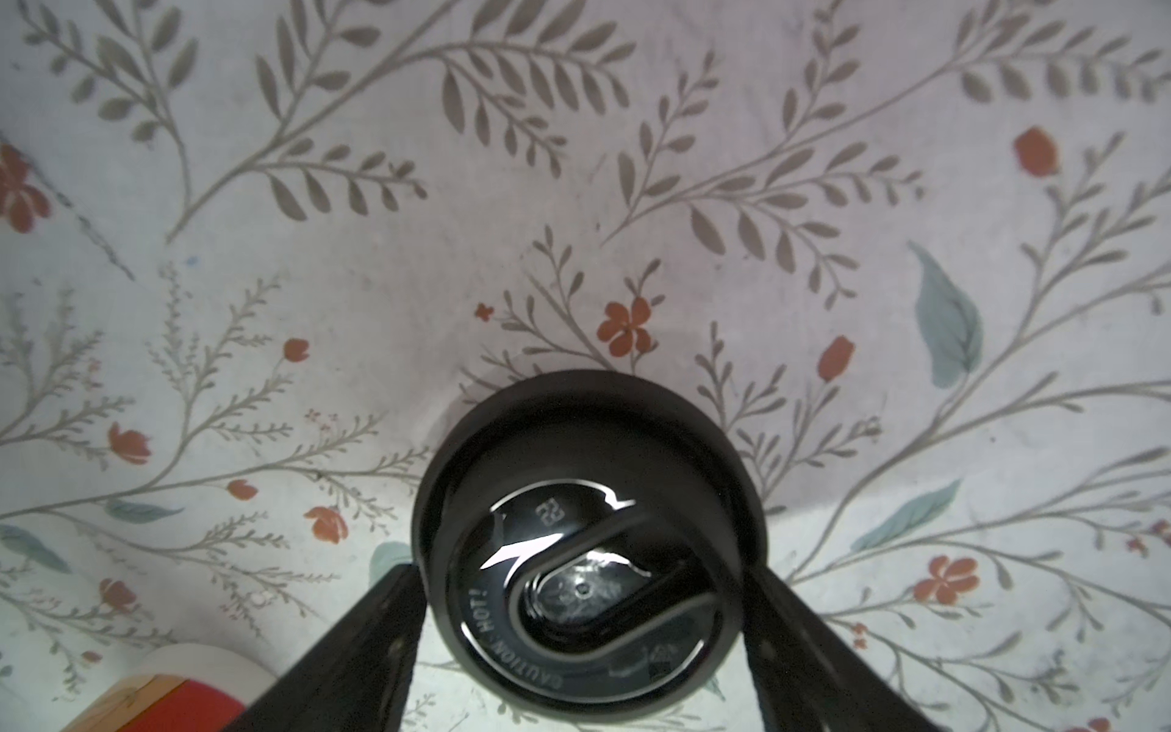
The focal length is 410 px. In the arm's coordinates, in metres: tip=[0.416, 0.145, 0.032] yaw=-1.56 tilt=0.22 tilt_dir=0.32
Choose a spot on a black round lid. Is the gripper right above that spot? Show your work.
Black round lid: pixel (583, 545)
Going straight down, the gripper lands at: (583, 591)
Gap right in the picture ~ 0.000 m
Gap up in the picture ~ 0.015 m
Picture right, in the arm's axes = (cos(yaw), sin(yaw)) = (cos(-1.56), sin(-1.56)) = (0.011, -1.000)
Picture up, in the arm's axes = (-sin(yaw), cos(yaw)) = (1.000, 0.011)
Move = gap right * picture right + gap up * picture up = 0.000 * (0.011, -1.000) + 0.015 * (1.000, 0.011) = (0.015, 0.000) m
Goal = tip + move = (0.416, 0.145) + (0.015, 0.000) = (0.431, 0.145) m
Length of the move = sqrt(0.015**2 + 0.000**2) = 0.015 m
Lined up (within 0.02 m)? 0.015 < 0.02, so yes
